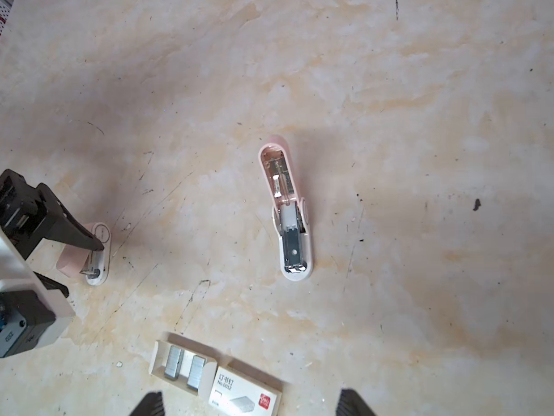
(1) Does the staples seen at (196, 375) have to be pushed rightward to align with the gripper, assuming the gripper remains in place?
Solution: Yes
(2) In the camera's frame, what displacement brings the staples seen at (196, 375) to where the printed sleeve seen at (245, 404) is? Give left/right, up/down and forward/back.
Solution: 4 centimetres right / 1 centimetre down / 3 centimetres back
